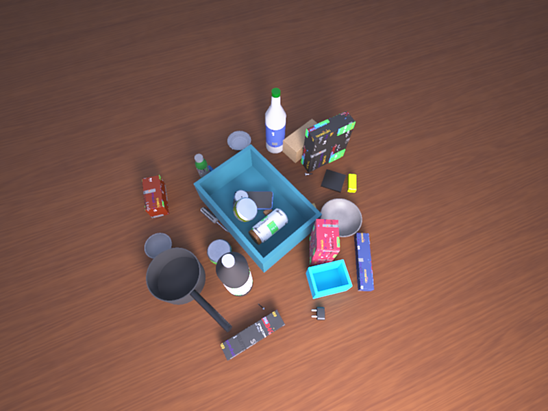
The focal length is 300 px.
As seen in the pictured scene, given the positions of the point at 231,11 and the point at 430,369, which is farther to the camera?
the point at 231,11

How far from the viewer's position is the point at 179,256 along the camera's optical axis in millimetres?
1047

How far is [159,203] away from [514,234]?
1.304m

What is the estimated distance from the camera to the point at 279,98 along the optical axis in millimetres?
1012

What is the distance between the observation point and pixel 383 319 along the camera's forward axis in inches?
38.35

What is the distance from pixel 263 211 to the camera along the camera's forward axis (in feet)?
3.717

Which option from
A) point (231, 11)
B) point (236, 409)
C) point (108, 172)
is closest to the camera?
point (236, 409)

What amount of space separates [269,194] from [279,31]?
0.988 meters

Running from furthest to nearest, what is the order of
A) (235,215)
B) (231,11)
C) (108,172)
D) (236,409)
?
(231,11)
(108,172)
(235,215)
(236,409)

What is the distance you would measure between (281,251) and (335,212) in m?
0.288

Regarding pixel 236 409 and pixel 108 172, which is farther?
pixel 108 172

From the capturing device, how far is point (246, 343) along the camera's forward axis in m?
0.905

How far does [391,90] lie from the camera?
4.610ft

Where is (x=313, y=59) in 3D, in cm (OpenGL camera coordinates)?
(19.7, 73.2, -149.1)

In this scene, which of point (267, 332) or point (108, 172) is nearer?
point (267, 332)

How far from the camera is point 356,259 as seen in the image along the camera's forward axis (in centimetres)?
104.5

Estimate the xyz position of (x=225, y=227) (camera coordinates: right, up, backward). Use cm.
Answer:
(-17.7, -7.9, -108.9)

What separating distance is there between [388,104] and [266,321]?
1.083 metres

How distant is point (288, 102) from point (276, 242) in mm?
674

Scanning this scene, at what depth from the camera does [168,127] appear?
1304mm

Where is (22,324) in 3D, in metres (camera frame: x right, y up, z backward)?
(-0.811, -0.384, -0.962)

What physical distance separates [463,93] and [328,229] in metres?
1.061

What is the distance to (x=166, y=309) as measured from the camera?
984mm
